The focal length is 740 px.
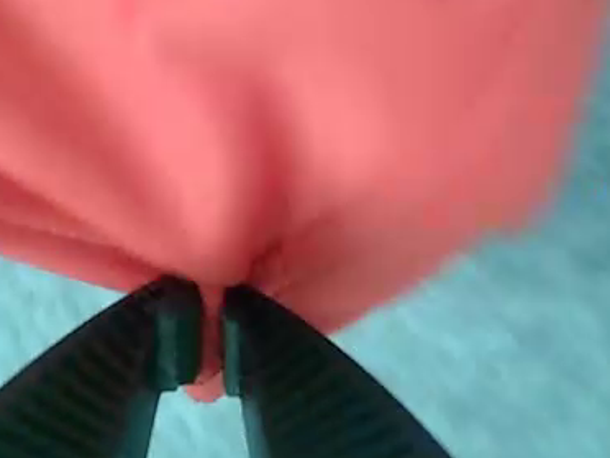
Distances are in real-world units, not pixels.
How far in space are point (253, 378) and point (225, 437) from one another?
0.087 meters

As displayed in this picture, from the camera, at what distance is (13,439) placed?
0.292ft

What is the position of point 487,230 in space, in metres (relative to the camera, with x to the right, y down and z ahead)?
(0.033, 0.000, 0.136)

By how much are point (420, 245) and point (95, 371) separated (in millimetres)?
62

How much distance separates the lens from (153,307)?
4.85 inches

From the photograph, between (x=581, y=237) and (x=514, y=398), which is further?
(x=514, y=398)

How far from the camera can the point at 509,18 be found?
0.359 feet

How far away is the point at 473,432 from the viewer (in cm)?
18.0

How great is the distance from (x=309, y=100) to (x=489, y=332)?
69mm

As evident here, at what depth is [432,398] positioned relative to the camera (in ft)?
0.571

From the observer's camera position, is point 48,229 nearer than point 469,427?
Yes

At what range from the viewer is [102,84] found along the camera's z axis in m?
0.121

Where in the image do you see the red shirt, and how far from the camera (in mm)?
[209, 28], 114 mm

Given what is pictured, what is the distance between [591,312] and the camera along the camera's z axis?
153 mm

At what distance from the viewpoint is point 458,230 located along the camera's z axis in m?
0.134

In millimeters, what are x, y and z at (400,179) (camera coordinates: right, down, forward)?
(16, -8, 127)

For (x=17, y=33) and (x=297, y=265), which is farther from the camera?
(x=297, y=265)

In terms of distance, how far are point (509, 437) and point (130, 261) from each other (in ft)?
0.324
